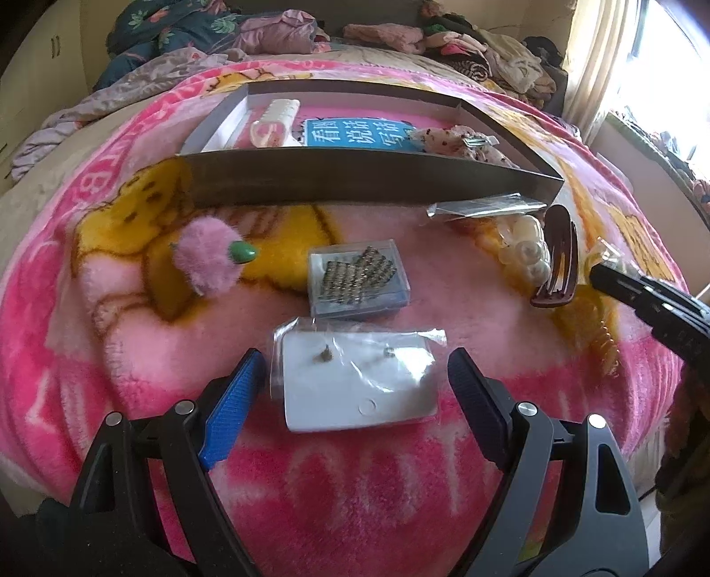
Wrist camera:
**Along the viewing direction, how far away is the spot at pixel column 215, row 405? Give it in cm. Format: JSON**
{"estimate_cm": 7.1}

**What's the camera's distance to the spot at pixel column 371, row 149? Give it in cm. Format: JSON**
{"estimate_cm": 14.4}

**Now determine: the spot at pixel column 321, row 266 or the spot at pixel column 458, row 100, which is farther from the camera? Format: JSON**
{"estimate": "spot at pixel column 458, row 100"}

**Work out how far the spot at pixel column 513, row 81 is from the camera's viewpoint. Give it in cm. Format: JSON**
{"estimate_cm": 112.6}

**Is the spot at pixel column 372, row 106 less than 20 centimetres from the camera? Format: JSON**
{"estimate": false}

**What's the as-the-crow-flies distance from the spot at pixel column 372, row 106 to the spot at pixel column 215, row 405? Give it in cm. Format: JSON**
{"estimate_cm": 36.5}

